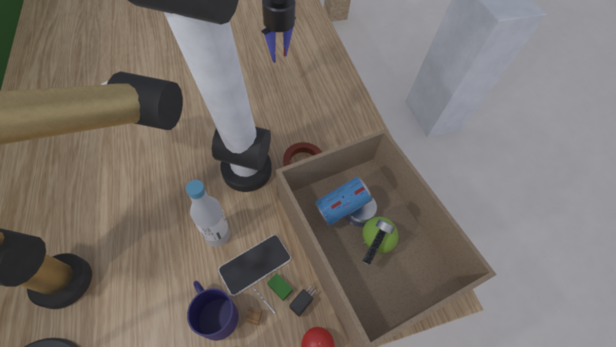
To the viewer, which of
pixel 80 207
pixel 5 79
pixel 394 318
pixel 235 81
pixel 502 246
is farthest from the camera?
pixel 502 246

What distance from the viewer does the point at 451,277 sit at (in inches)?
29.35

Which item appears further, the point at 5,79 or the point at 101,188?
the point at 5,79

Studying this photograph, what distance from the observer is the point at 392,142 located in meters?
0.793

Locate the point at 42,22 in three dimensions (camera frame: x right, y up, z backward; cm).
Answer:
(-92.5, 52.5, -112.2)

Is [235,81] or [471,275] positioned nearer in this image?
[235,81]

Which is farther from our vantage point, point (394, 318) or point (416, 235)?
point (416, 235)

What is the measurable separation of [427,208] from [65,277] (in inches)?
30.68

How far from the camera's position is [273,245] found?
0.752m

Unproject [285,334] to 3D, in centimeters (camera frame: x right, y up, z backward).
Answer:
(-4.6, -33.2, -66.3)

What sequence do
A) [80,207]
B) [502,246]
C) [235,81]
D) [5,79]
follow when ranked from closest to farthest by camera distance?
[235,81] < [80,207] < [5,79] < [502,246]

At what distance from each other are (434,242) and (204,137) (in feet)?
2.187

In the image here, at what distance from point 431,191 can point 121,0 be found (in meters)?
1.298

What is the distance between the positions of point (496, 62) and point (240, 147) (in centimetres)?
146.8

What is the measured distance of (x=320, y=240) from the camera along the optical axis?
77.1 centimetres

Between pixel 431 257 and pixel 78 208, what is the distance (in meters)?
0.855

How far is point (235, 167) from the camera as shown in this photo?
2.581ft

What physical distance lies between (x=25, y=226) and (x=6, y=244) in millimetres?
309

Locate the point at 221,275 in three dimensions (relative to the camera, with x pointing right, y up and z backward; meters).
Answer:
(-0.191, -0.223, -0.709)

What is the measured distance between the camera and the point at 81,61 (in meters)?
1.035

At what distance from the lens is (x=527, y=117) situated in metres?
2.165

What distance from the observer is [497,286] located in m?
1.558

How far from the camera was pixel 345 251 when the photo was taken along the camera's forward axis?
2.496 ft
